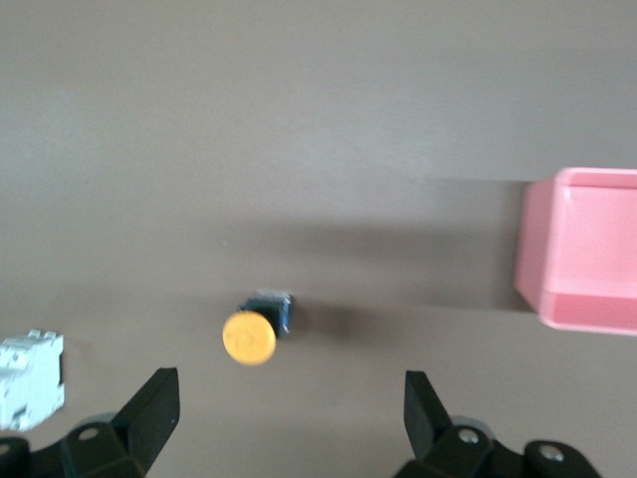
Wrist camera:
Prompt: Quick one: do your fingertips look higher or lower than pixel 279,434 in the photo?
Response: higher

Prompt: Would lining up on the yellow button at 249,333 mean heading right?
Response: no

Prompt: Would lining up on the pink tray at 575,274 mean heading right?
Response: yes

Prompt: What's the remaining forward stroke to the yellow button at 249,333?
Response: 11.0 cm

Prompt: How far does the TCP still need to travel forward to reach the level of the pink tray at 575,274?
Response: 16.0 cm

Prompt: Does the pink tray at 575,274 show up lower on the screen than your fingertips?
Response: no

